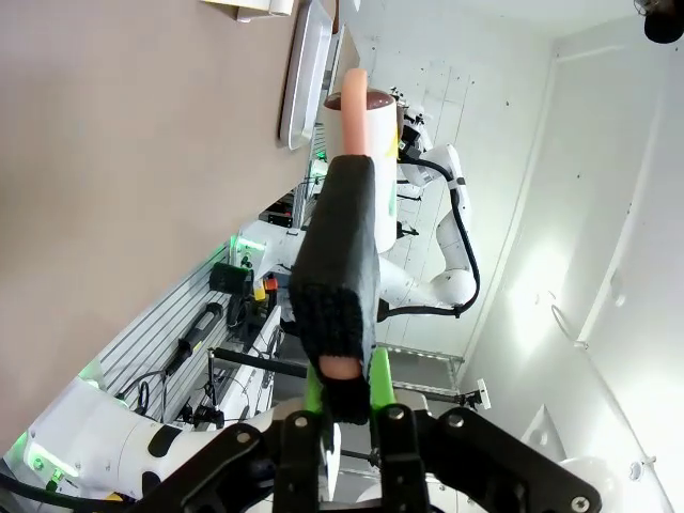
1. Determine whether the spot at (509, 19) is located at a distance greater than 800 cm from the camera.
No
